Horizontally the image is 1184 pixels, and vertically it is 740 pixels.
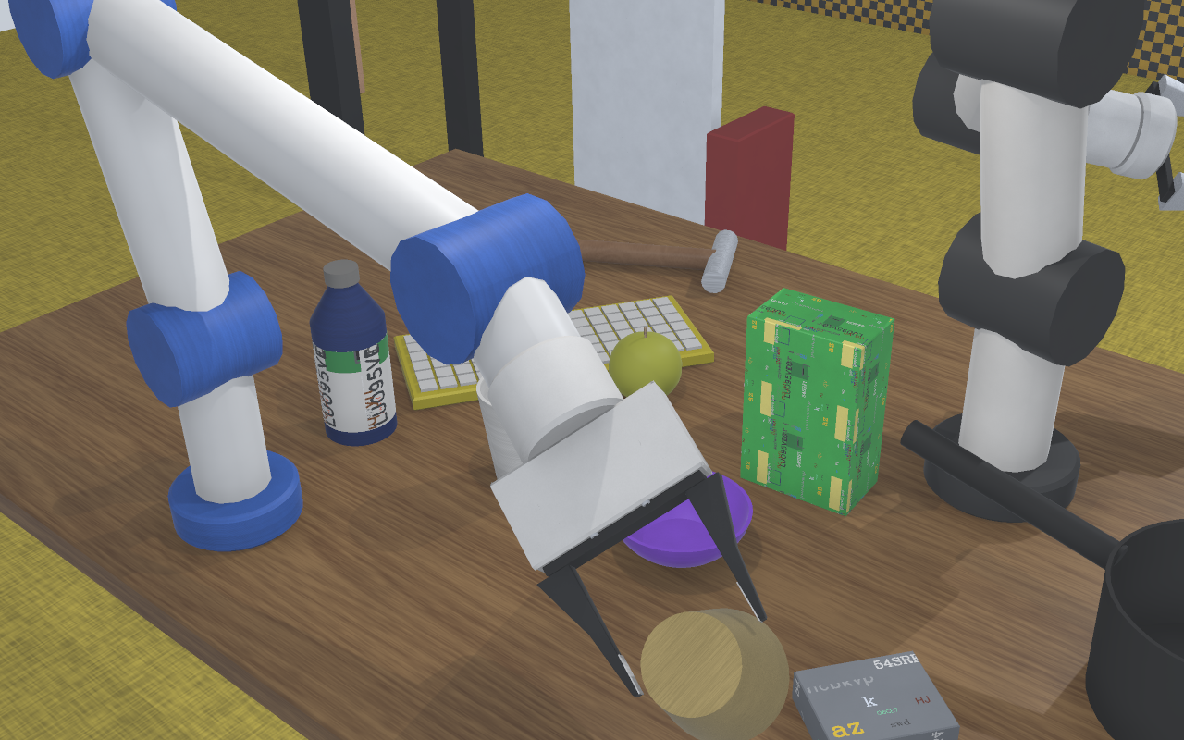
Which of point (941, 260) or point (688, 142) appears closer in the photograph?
point (688, 142)

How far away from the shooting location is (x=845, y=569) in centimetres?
102.7

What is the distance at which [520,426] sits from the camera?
738 millimetres

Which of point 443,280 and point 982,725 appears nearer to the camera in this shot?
point 443,280

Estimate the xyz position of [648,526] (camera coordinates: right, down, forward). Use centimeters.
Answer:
(4.7, 12.8, 107.1)

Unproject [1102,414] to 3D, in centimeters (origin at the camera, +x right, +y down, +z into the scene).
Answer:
(47.1, 4.1, 121.0)

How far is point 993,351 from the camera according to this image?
1.032m

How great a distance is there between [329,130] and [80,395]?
58.6cm

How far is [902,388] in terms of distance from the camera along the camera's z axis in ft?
4.125

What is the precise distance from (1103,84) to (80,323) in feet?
3.442

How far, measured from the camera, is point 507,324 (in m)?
0.755

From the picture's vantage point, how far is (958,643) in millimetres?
952

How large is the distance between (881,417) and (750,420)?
4.27 inches

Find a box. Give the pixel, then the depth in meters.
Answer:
(815, 399), 1.050 meters

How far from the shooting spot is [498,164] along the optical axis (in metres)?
1.783

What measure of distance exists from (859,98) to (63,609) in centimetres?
297.9

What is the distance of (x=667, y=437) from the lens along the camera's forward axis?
2.381 feet

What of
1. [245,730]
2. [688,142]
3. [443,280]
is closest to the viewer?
[443,280]
